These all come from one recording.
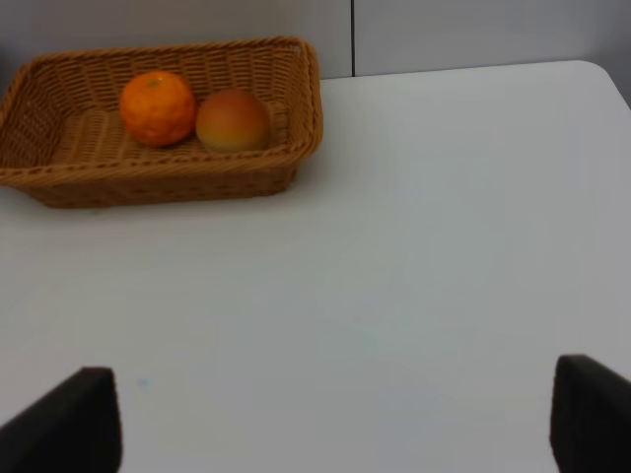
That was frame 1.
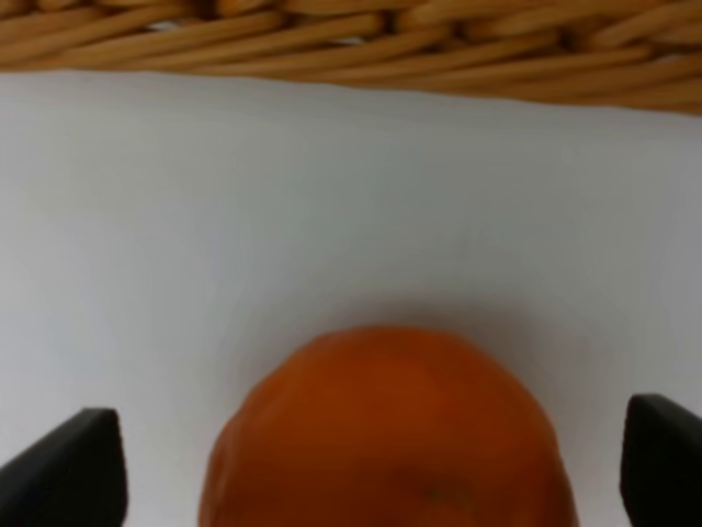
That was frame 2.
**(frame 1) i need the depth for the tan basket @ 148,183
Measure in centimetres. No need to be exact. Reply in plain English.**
51 cm.

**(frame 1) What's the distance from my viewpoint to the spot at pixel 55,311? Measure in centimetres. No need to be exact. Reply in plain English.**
Maybe 48 cm.

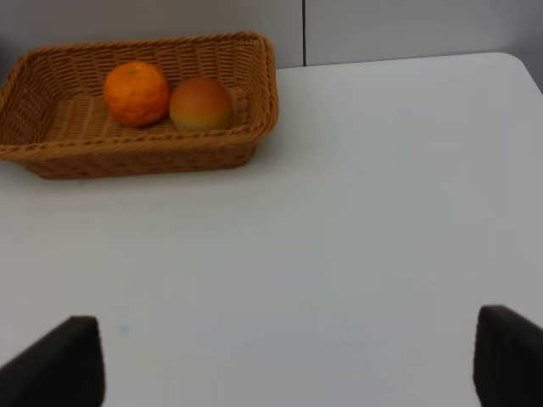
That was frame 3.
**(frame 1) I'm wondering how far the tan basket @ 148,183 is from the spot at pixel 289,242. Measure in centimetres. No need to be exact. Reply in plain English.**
Just about 13 cm.

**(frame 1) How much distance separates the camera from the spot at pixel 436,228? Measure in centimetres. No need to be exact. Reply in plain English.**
About 51 cm.

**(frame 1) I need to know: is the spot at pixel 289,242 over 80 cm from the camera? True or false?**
False

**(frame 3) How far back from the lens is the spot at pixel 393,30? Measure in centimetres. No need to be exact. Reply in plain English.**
It's roughly 65 cm from the lens.

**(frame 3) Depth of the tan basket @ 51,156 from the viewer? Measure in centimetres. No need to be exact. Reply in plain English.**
It's roughly 49 cm from the lens.

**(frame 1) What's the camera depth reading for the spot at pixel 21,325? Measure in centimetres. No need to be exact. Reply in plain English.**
Its depth is about 47 cm.

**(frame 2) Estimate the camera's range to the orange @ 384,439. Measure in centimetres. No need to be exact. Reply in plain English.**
About 12 cm.

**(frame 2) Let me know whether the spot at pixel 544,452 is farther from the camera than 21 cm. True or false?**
False

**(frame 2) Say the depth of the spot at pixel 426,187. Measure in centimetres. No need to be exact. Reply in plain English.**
I'd say 17 cm.

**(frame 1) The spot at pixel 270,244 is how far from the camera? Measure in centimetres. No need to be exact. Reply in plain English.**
Maybe 51 cm.

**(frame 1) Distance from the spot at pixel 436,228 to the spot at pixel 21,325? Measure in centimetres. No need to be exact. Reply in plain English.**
approx 35 cm

